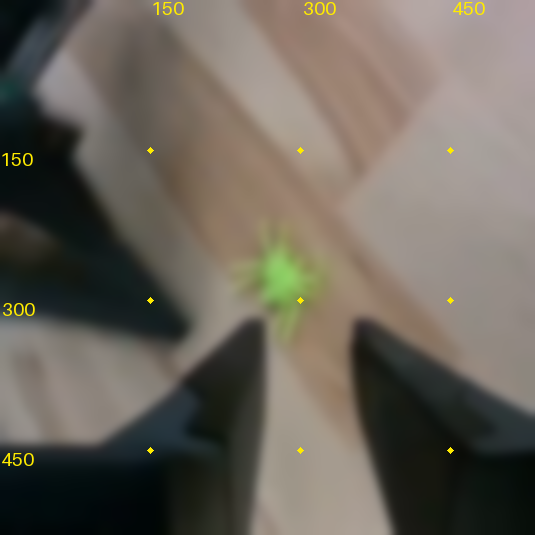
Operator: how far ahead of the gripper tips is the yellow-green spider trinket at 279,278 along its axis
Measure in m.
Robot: 0.037
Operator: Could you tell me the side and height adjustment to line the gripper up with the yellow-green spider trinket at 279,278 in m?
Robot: left 0.009; up 0.002
